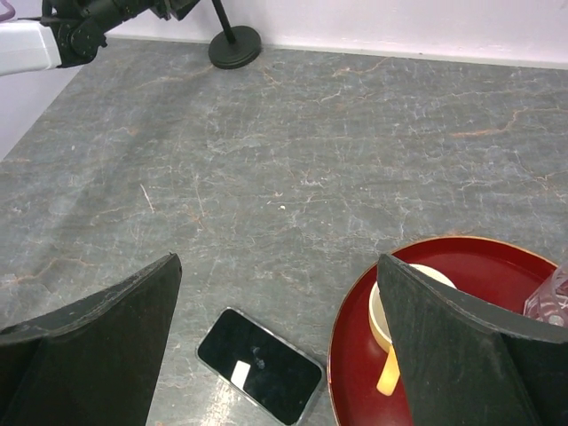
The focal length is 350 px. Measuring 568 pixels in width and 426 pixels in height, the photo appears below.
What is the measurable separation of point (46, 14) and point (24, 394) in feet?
1.955

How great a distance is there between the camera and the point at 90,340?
0.263 ft

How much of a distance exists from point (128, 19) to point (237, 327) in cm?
49.0

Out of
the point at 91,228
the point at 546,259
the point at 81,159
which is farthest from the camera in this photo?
the point at 81,159

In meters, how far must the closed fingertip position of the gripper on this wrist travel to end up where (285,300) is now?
0.308

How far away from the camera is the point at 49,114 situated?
2.421 ft

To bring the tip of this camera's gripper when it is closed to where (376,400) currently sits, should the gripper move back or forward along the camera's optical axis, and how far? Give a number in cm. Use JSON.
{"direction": "forward", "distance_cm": 21.8}

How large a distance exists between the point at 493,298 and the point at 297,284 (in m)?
0.230

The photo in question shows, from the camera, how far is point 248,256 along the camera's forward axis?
0.483 m

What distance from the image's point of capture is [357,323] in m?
0.409

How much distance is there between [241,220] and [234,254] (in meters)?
0.054

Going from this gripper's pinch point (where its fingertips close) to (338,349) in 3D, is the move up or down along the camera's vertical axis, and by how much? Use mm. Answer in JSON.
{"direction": "down", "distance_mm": 132}

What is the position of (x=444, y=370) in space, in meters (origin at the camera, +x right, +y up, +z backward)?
(0.042, -0.040, -0.089)

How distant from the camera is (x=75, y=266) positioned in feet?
1.737

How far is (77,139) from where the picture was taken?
678 millimetres

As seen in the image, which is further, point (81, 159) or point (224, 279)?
point (81, 159)

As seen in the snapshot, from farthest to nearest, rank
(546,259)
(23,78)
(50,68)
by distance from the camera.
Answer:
(23,78)
(50,68)
(546,259)

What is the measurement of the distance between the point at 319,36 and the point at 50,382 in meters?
0.732

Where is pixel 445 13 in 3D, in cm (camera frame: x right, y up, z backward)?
(26.9, 33.1, -56.8)

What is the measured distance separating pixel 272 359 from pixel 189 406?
0.111 metres

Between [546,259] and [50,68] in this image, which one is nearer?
[546,259]

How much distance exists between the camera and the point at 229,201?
53.5 cm

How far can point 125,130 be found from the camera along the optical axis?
663mm

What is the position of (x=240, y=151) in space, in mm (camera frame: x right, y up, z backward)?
(-70, 105, -582)

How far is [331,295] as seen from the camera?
1.427ft

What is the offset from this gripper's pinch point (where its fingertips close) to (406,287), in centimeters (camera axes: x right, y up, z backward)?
(4.3, -0.3, 3.5)

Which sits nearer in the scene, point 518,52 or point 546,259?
point 546,259
